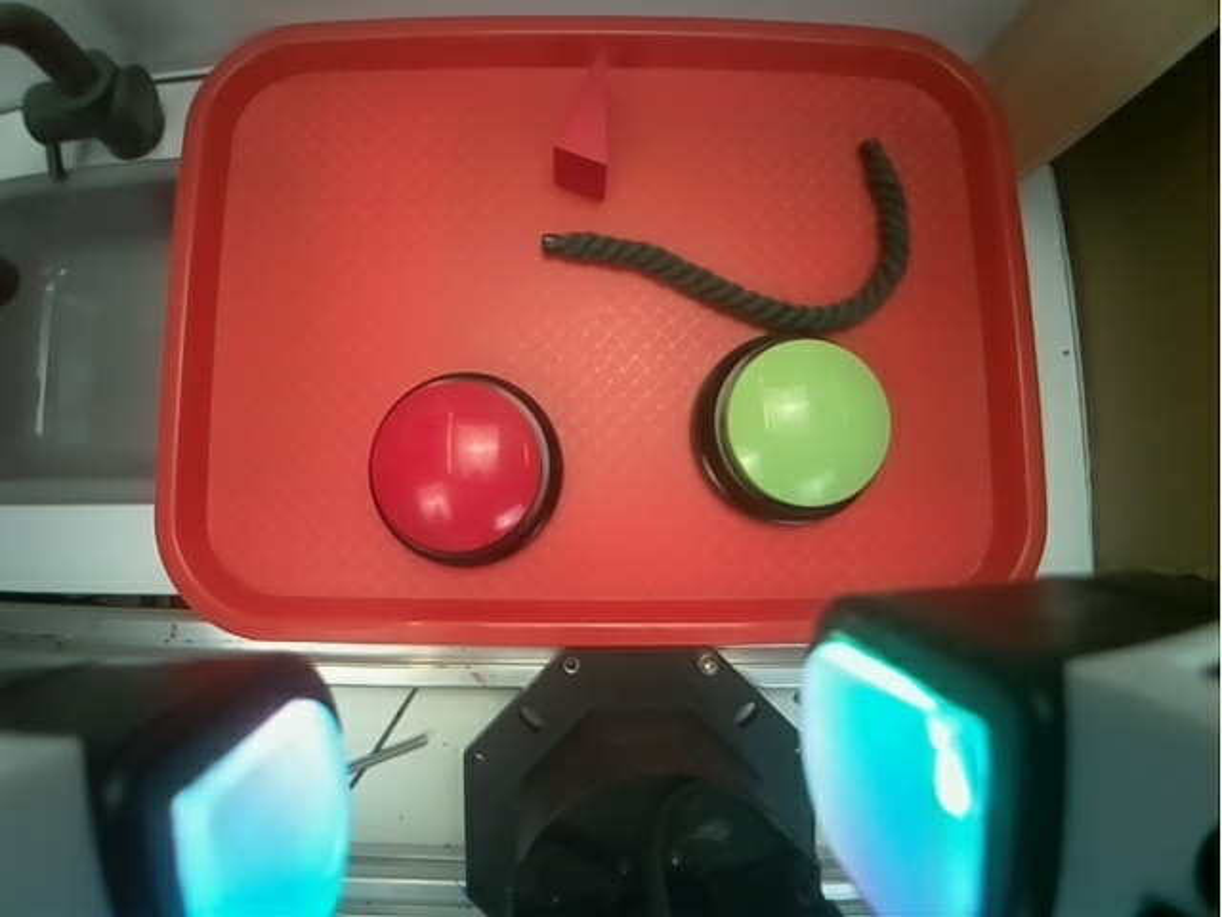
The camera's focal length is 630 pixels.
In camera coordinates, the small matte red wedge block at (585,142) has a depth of 11.1 inches.
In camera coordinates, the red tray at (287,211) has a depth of 11.9 inches.
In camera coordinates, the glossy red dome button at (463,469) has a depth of 10.2 inches.
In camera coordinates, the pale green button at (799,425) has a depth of 10.3 inches.
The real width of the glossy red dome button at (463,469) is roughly 3.2 inches.
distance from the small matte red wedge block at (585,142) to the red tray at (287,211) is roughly 5.9 inches
